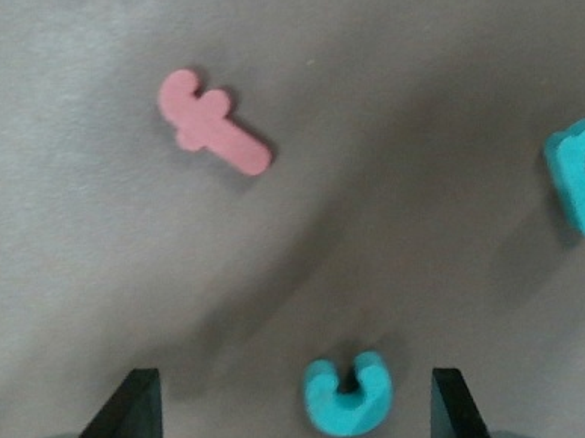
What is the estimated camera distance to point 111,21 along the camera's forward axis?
0.479ft

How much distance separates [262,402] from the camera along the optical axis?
0.572 feet

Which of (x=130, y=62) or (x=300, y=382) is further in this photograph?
(x=300, y=382)

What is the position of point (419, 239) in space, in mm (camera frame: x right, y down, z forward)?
(36, 6, 167)

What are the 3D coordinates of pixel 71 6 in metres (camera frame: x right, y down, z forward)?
(-0.055, -0.053, 0.145)

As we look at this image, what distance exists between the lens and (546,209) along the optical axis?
0.168 m

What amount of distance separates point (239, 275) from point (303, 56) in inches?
2.44

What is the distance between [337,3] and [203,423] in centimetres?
12.3

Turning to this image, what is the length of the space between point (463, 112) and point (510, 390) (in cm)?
8.7

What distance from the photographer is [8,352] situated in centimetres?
16.5

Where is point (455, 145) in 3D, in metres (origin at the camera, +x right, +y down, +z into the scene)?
(0.046, -0.021, 0.161)

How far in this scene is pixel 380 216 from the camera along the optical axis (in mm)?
164

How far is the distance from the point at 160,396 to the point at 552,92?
13.7cm

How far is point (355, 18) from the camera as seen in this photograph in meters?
0.150

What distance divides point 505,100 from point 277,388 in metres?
0.105

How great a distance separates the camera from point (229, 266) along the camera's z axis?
0.164m

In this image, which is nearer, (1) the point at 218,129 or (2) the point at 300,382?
(1) the point at 218,129

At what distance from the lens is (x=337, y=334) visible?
0.171 meters

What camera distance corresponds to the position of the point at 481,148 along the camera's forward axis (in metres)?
0.162

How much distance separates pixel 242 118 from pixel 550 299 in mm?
107

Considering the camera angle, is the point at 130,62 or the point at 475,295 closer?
the point at 130,62
